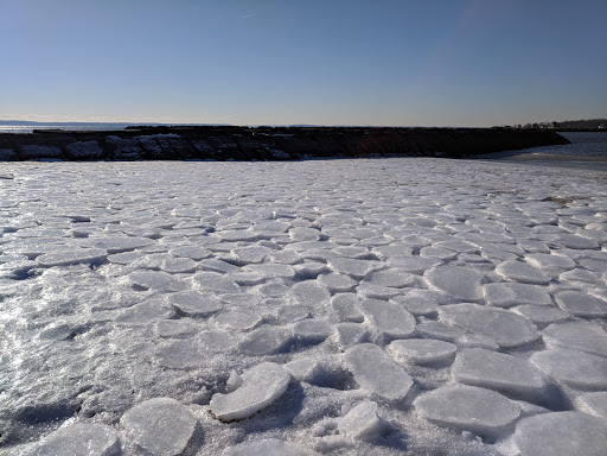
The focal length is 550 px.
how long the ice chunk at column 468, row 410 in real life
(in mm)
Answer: About 470 mm.
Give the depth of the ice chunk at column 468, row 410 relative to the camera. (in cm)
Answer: About 246.6 cm.
